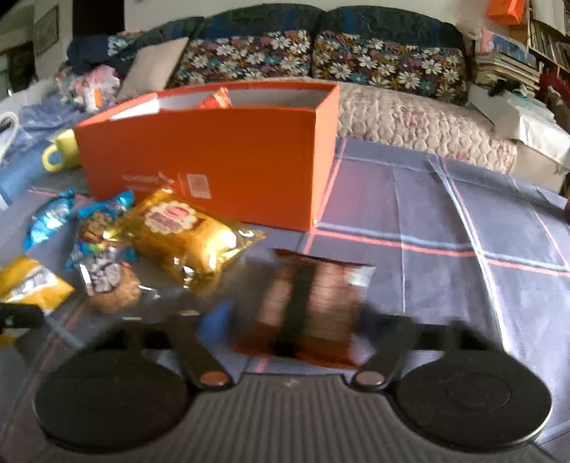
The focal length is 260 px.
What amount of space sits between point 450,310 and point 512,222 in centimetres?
19.1

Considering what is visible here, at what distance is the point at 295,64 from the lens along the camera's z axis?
1.063 meters

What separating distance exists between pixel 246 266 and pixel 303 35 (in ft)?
4.398

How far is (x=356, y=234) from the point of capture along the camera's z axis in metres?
0.224

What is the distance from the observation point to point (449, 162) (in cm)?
36.0

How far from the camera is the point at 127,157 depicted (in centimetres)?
21.4

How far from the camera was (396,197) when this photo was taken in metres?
0.272

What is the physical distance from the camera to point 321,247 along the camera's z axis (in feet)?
0.691

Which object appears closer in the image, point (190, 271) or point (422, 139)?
point (190, 271)

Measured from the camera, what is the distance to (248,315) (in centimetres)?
15.6

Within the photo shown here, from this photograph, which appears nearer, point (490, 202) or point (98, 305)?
point (98, 305)

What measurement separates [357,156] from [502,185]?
0.801 feet

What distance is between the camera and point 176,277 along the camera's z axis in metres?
0.165

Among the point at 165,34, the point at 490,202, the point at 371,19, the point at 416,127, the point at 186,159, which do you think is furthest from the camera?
the point at 165,34

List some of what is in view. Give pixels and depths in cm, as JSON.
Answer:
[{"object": "brown snack packet", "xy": [310, 302], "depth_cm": 13.0}]

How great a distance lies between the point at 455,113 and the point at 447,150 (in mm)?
208

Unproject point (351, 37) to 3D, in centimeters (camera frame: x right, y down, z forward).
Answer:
(28.5, -97.5, 101.2)

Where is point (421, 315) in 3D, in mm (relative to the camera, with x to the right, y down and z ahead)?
(86, 53, 158)
